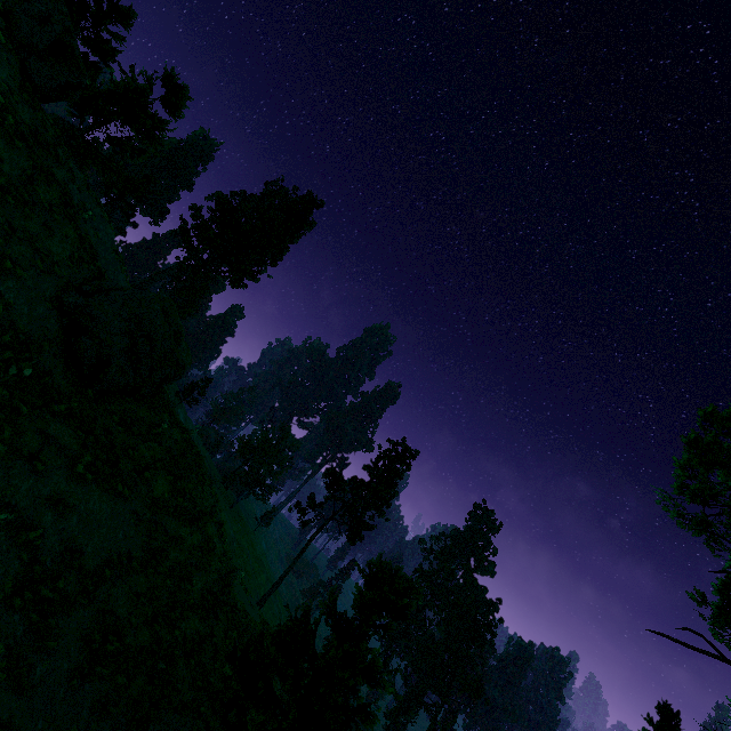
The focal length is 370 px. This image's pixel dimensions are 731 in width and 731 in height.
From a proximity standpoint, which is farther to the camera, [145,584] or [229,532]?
[229,532]

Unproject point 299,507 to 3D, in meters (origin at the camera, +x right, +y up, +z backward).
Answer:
(-7.70, -16.68, -42.88)

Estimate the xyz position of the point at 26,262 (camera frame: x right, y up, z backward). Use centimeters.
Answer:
(-973, 297, -1050)

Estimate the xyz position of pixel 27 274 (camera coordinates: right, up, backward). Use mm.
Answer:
(-9660, 2599, -10461)

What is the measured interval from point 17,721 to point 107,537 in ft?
13.5

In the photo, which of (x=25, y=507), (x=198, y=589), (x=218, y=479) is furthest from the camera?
(x=218, y=479)

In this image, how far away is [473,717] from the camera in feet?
259

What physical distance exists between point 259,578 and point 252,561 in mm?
2275

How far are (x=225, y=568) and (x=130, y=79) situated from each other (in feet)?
92.7

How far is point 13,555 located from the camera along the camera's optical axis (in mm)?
8039

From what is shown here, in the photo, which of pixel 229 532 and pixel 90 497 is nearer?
pixel 90 497

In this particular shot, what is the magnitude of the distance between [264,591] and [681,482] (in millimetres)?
46914

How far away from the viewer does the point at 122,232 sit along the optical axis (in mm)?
68188

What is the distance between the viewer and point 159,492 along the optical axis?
13680mm

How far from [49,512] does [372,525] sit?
1433 inches

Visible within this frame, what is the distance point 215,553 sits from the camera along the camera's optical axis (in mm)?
16000

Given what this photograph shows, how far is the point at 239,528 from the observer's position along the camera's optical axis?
4731 cm

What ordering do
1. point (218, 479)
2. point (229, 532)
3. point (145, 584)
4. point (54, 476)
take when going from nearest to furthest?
point (54, 476), point (145, 584), point (229, 532), point (218, 479)

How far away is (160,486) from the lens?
13883 millimetres

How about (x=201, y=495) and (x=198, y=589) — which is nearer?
(x=198, y=589)

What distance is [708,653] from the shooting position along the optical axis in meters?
14.3

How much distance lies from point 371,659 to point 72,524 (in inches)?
333

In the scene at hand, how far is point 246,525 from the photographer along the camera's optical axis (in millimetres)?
54500
